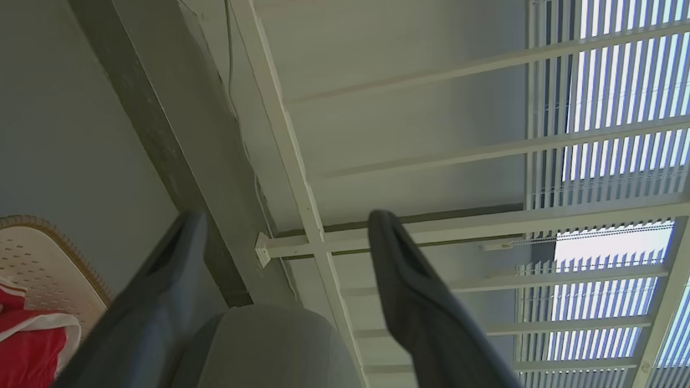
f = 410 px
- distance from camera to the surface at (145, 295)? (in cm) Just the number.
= 7.4
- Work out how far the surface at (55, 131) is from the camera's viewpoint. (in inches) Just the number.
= 20.5
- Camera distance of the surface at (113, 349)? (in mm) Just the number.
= 63
